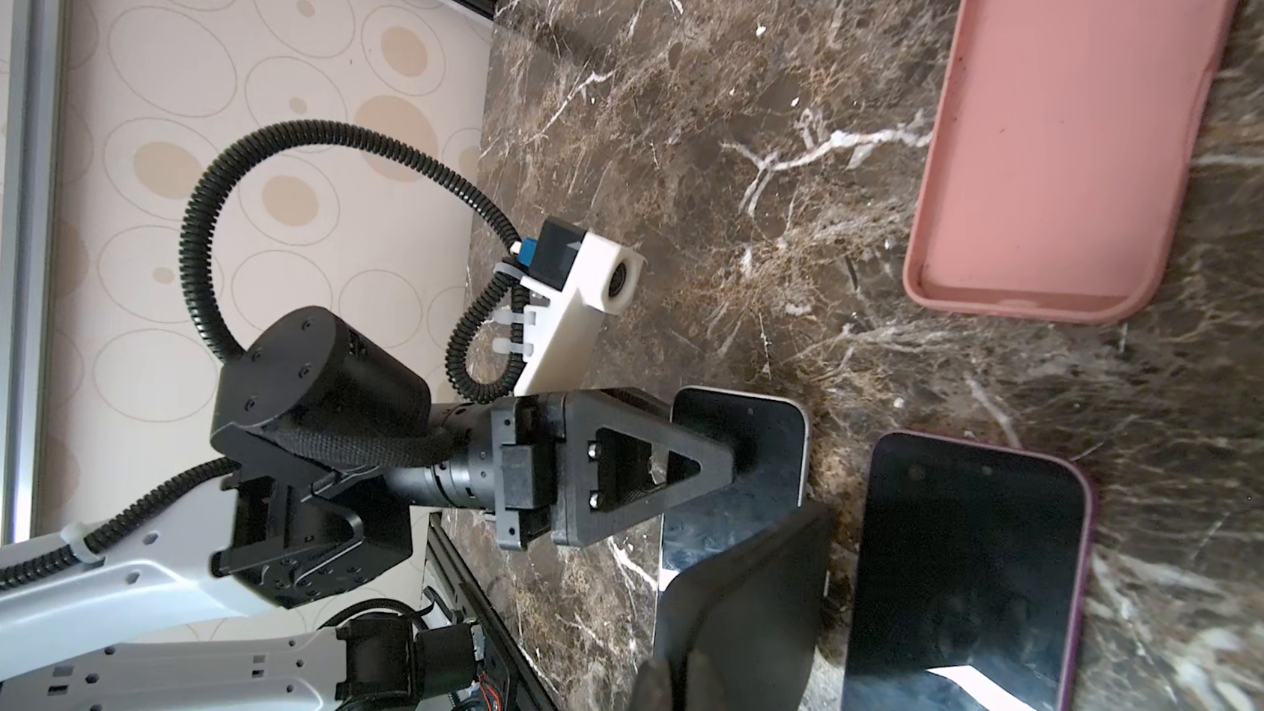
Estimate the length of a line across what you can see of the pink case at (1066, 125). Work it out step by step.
True span ≈ 7.9 cm
Endpoints: (940, 98), (1191, 153)
Apparent span = sqrt((1191 - 940)^2 + (153 - 98)^2) = 257 px
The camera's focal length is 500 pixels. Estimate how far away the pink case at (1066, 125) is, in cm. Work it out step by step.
Depth = focal length * true span / apparent span = 500 * 7.9 / 257 = 15.4 cm
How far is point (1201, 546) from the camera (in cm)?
13.4
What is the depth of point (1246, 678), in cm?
12.6
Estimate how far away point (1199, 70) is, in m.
0.14
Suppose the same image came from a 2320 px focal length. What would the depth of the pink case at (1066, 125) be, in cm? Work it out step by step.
Depth = focal length * true span / apparent span = 2320 * 7.9 / 257 = 71.3 cm
